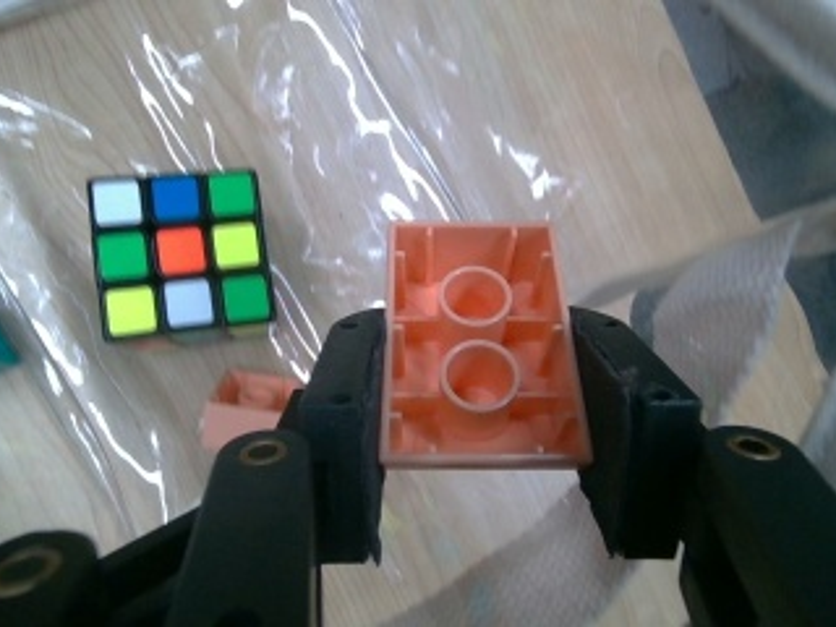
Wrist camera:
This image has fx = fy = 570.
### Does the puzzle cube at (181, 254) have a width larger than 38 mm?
Yes

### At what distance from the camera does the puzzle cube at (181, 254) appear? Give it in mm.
191

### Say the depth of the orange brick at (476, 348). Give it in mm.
92

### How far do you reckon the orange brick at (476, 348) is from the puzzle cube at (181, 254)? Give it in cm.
13.6

